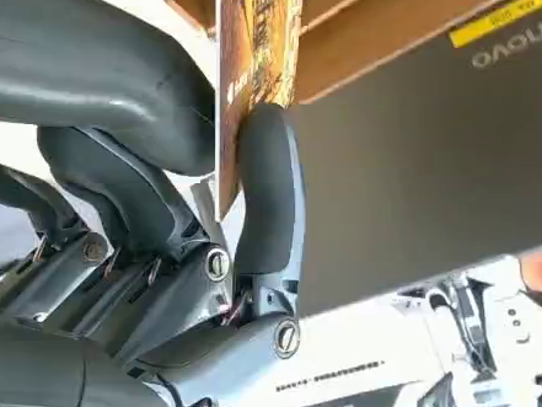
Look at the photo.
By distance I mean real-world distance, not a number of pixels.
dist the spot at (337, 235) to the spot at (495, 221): 9.0 centimetres
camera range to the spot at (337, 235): 32.6 centimetres
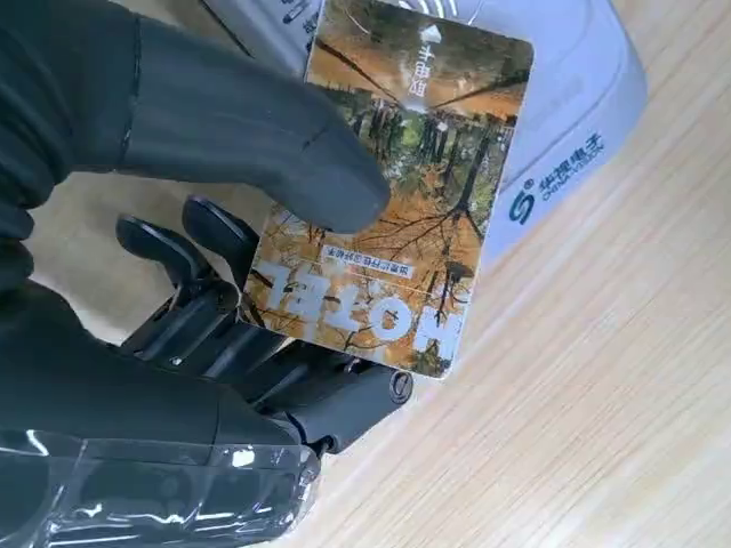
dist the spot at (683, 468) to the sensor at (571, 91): 21.1 centimetres
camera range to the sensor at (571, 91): 14.5 centimetres
